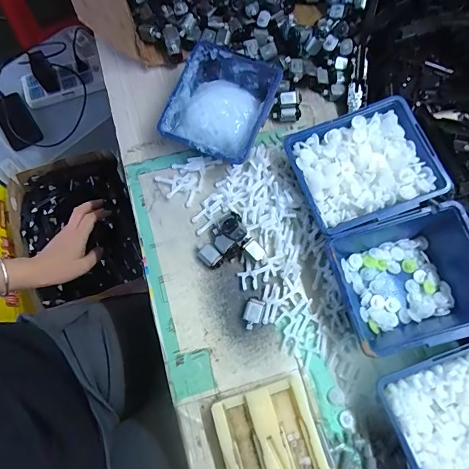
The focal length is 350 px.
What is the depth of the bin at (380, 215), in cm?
38.5
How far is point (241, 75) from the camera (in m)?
0.385
